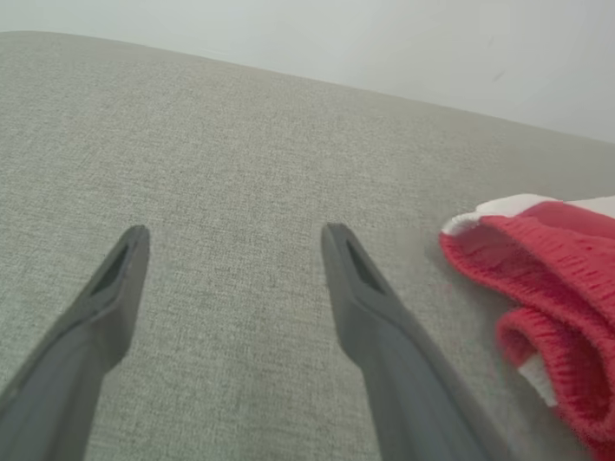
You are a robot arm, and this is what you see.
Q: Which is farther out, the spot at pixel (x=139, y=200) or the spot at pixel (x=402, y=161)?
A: the spot at pixel (x=402, y=161)
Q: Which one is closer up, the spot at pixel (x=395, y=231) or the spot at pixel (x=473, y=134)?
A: the spot at pixel (x=395, y=231)
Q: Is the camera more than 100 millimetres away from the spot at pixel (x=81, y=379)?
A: no
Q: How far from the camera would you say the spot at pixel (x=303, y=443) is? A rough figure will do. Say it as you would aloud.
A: one hundred fifty-one millimetres
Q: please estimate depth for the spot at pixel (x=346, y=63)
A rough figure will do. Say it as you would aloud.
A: five hundred eighty-three millimetres
